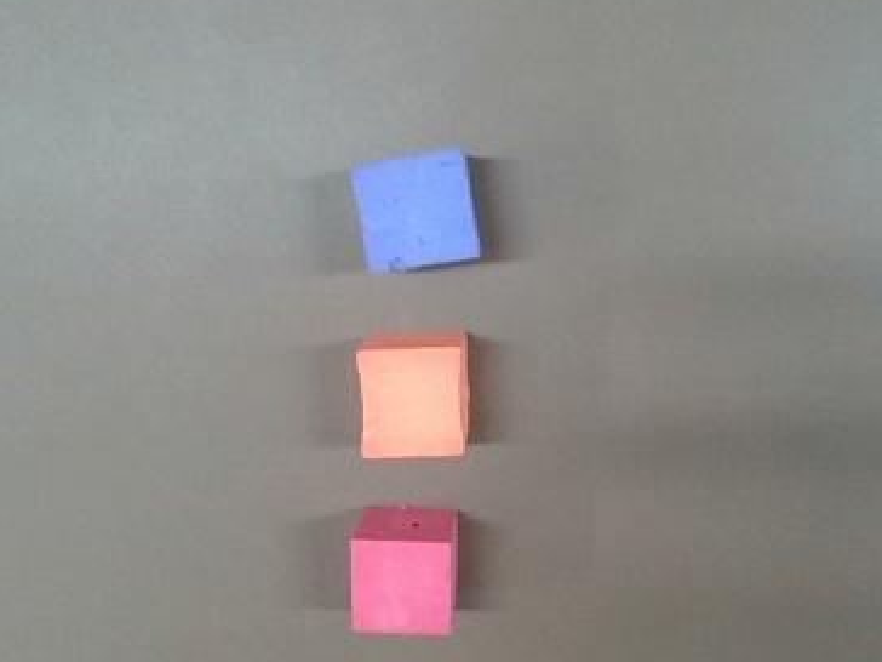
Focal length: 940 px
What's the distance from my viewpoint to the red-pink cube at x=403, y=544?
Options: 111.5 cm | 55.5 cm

55.5 cm

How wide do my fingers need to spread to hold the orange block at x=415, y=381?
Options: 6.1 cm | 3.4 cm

6.1 cm

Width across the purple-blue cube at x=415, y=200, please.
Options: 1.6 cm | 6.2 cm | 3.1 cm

6.2 cm

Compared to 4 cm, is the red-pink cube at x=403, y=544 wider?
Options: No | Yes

Yes

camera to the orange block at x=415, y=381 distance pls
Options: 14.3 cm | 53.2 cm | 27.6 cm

53.2 cm

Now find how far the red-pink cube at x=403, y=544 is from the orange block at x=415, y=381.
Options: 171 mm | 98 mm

98 mm

